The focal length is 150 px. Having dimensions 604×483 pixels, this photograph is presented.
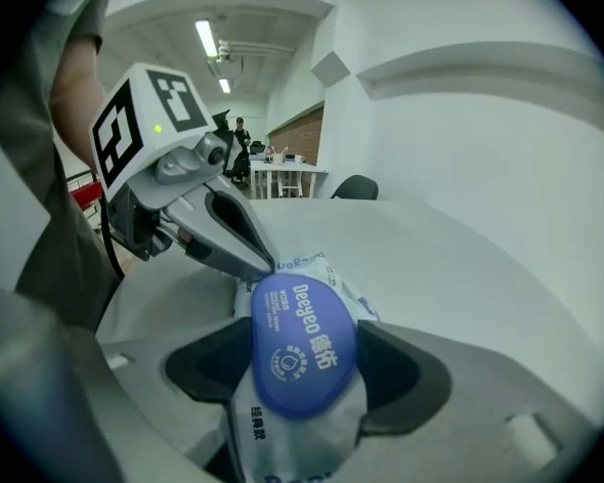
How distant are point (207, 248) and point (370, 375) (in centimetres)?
13.6

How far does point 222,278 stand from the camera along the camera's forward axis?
176 mm

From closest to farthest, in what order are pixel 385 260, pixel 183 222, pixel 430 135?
pixel 183 222 → pixel 385 260 → pixel 430 135

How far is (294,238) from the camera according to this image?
10.31 inches

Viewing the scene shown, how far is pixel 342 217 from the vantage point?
35.9 centimetres

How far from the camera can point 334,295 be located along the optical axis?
10.7 cm

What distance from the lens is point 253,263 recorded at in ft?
0.41

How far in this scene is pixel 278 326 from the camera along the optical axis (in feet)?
0.34

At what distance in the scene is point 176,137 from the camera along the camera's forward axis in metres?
0.07

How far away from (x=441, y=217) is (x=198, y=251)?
73.0 cm

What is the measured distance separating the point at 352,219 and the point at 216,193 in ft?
0.99

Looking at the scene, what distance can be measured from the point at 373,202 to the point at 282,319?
524 mm

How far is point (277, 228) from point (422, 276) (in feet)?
0.85

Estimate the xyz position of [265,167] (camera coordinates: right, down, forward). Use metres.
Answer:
(-0.276, -0.561, 1.087)

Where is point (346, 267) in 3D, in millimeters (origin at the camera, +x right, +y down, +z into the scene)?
(62, 37, 209)

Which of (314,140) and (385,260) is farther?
(314,140)

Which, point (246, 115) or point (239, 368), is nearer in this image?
point (239, 368)

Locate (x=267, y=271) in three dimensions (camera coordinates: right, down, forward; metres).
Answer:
(-0.031, 0.027, 0.136)

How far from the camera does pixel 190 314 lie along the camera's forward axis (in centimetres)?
13.0

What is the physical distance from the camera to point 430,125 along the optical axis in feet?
1.64

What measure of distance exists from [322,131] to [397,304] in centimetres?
144.4

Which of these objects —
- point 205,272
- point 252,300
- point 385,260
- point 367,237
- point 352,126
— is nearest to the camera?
point 252,300

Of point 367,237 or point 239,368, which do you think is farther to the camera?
point 367,237
